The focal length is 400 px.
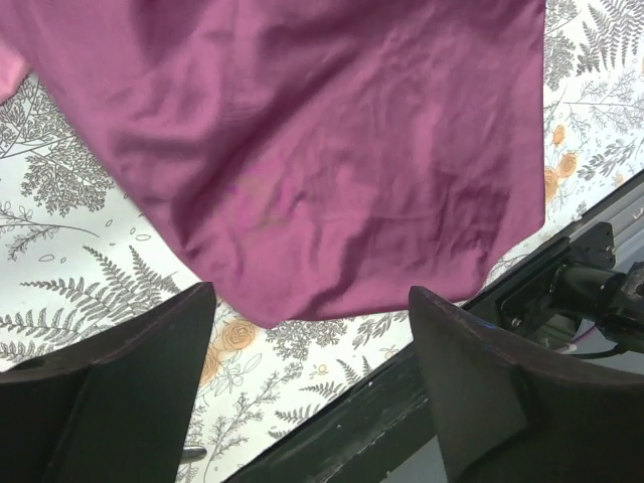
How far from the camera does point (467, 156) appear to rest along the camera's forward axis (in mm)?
380

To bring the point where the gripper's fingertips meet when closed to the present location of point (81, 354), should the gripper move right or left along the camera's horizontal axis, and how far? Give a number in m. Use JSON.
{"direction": "left", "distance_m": 0.047}

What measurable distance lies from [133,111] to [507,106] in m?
0.340

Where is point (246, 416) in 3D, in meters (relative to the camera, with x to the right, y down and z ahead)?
(-0.059, 0.148, 0.340)

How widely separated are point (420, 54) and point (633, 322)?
1.047 feet

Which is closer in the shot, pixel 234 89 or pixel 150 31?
pixel 150 31

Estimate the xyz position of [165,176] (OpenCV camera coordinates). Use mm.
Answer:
(-103, -47, 272)

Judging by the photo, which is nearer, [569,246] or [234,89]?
[234,89]

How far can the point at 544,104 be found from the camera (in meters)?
0.408

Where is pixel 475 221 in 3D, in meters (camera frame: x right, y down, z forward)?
(0.165, -0.024, 0.402)

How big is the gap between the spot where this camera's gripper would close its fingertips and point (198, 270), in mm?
169

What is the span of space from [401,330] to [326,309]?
92mm

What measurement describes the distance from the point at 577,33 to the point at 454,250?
10.28 inches

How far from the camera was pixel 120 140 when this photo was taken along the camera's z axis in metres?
0.257

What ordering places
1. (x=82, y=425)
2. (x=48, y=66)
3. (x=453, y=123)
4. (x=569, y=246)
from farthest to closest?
(x=569, y=246) → (x=453, y=123) → (x=48, y=66) → (x=82, y=425)

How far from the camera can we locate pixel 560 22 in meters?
0.393

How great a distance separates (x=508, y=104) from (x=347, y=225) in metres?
0.210

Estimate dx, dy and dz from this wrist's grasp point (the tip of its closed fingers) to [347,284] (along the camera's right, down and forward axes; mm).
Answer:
(31, 17, 204)

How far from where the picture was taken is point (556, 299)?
1.517ft

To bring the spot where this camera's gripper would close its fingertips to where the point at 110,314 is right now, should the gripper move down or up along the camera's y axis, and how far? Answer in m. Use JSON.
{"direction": "down", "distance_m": 0.031}

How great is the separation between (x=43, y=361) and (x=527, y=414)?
90mm

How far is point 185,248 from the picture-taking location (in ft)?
0.945

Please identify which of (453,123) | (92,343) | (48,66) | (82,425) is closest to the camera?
(82,425)

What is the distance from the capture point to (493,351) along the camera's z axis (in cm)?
8.4

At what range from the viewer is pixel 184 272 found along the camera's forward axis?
293 mm

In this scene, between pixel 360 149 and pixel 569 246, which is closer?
pixel 360 149

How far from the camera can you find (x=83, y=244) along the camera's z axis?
0.856ft
